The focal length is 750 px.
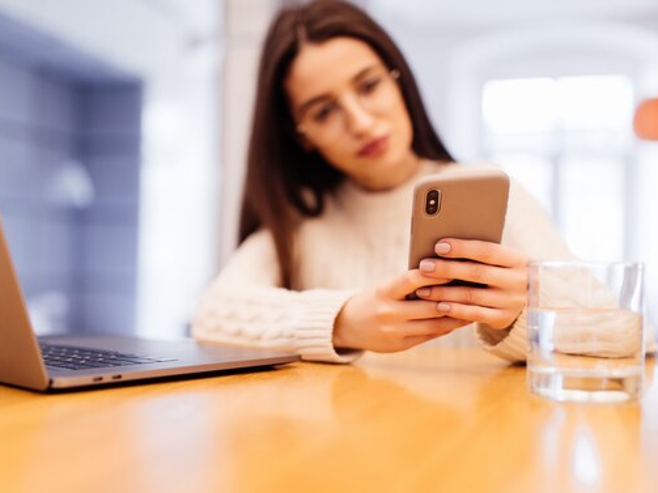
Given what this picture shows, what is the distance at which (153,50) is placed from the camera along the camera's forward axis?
507 centimetres

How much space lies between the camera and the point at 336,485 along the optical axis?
1.12 feet

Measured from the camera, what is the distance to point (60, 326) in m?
4.99

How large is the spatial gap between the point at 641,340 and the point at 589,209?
5729 millimetres

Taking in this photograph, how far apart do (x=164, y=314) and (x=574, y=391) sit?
501 centimetres

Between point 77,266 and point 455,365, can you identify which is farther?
point 77,266

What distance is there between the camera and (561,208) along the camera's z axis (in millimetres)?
6051

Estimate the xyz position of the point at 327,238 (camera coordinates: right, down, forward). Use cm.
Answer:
(0, -2, 146)

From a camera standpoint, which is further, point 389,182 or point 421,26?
point 421,26

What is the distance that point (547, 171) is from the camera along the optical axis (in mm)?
6085

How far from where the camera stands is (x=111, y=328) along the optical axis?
5.14m

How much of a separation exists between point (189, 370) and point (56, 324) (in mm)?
4601

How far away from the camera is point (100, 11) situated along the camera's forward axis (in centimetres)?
445

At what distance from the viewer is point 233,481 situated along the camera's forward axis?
346 millimetres

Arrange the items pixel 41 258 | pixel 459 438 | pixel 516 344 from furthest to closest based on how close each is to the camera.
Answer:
pixel 41 258, pixel 516 344, pixel 459 438

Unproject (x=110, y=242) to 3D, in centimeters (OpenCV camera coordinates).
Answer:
(-153, -3, 517)

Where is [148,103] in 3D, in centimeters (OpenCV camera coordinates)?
(-124, -98, 510)

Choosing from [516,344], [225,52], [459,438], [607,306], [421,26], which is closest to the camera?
[459,438]

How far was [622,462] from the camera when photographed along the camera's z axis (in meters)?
0.40

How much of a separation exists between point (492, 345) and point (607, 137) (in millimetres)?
5592

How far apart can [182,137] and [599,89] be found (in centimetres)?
327

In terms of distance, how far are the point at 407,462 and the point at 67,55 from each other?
4.54 meters

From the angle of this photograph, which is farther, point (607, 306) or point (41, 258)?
point (41, 258)
